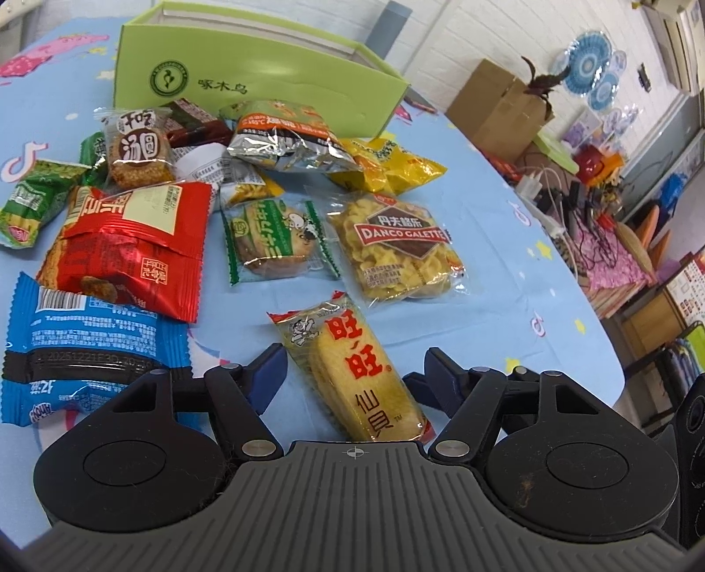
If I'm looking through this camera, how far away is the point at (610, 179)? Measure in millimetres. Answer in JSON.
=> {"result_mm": 1381}
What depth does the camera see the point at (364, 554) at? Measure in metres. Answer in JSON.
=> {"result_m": 0.035}
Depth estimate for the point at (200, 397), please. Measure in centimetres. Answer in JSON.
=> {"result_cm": 8.6}
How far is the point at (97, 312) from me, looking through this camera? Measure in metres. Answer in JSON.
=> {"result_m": 0.109}
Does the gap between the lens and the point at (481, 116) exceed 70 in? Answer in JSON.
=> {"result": false}
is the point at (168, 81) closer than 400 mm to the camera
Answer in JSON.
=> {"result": true}
